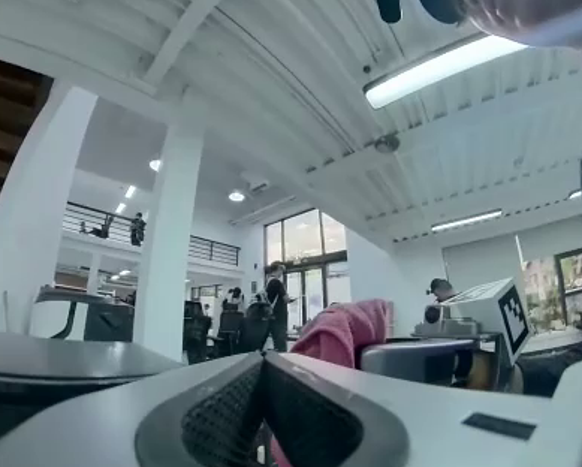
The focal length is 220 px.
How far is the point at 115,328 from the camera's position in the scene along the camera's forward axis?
3.669 feet

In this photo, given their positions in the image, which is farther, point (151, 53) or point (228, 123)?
point (228, 123)

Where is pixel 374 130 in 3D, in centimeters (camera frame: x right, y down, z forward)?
(83.0, -99.7, 209.0)

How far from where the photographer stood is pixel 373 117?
1919 millimetres

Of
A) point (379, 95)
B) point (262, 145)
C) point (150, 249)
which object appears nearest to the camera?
point (150, 249)

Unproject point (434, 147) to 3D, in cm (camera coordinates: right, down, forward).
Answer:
(160.9, -95.5, 228.0)

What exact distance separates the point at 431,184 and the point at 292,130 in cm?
221.8

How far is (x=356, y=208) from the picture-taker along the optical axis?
373.4 centimetres

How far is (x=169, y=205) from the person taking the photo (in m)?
1.193

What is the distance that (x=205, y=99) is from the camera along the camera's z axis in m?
1.600

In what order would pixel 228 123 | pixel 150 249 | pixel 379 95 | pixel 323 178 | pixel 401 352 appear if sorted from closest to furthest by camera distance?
pixel 401 352 < pixel 150 249 < pixel 379 95 < pixel 228 123 < pixel 323 178

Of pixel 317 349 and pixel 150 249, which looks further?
pixel 150 249

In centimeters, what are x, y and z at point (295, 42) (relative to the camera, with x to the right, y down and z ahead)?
(6.5, -126.8, 126.5)

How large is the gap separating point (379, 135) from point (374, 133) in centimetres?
5.4

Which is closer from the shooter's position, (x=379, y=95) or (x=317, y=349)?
(x=317, y=349)

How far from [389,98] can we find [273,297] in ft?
7.444

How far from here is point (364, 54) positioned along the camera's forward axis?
1.345 metres

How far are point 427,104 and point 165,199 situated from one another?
2220 millimetres

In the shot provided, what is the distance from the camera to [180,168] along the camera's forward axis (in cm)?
130.3

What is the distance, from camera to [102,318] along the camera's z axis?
107.4 centimetres

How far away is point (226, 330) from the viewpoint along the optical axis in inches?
119.43

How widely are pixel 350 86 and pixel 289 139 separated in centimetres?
79.4

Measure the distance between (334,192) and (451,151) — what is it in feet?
5.076
